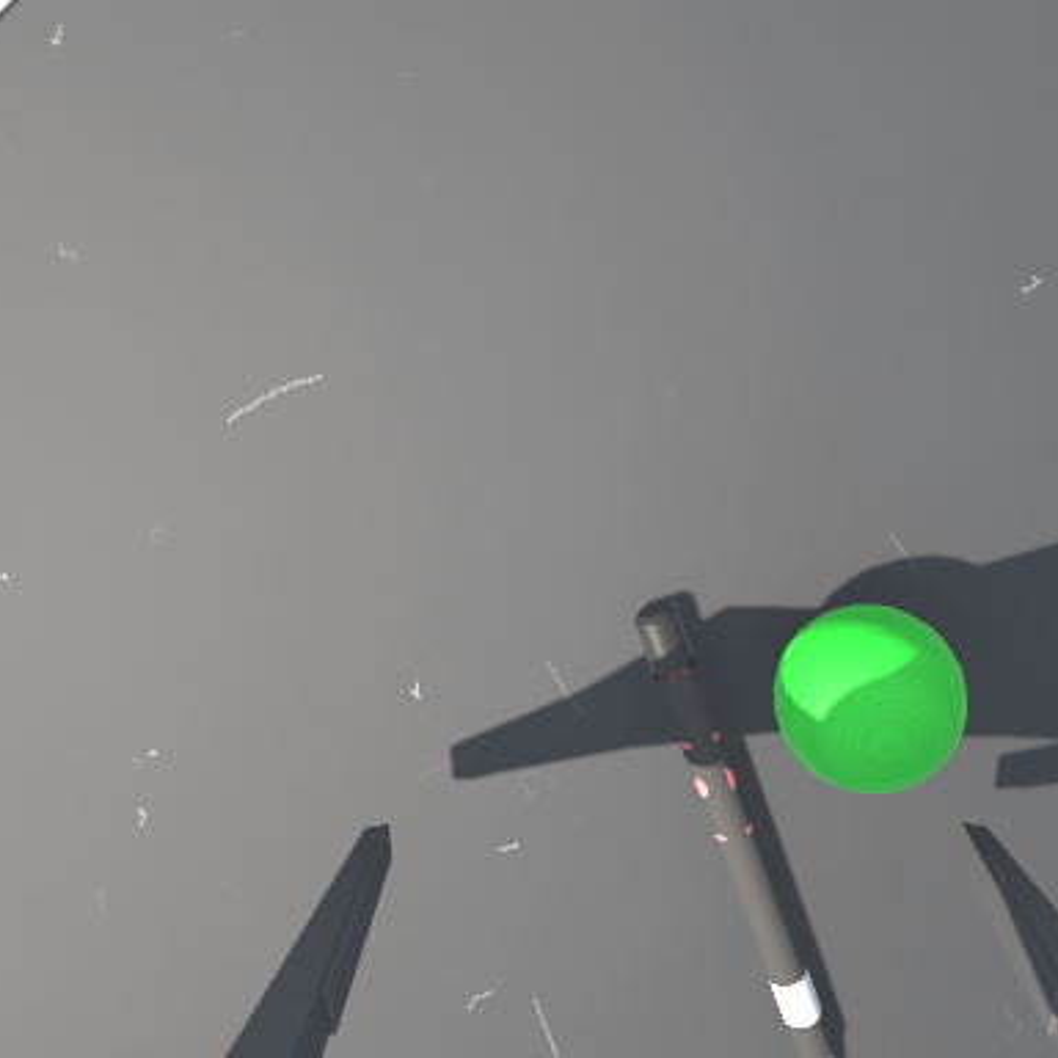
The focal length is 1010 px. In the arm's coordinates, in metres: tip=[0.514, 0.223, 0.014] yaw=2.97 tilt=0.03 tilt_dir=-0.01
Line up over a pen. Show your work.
Pen: at (734, 825)
Spot straight below the gripper: (670, 781)
Gap right in the picture ≈ 0.011 m
Gap up in the picture ≈ -0.004 m
Picture right, in the arm's axes = (cos(yaw), sin(yaw)) = (cos(2.97), sin(2.97)) = (-0.985, 0.171)
Picture up, in the arm's axes = (-sin(yaw), cos(yaw)) = (-0.171, -0.985)
Move = gap right × picture right + gap up × picture up = 0.011 × (-0.985, 0.171) + (-0.004) × (-0.171, -0.985) = (-0.010, 0.006) m
Goal = tip + move = (0.514, 0.223) + (-0.010, 0.006) = (0.504, 0.229) m
Distance to move = √((-0.010)² + 0.006²) = 0.012 m
Already lined up (within 0.02 m)? 0.012 < 0.02, so yes
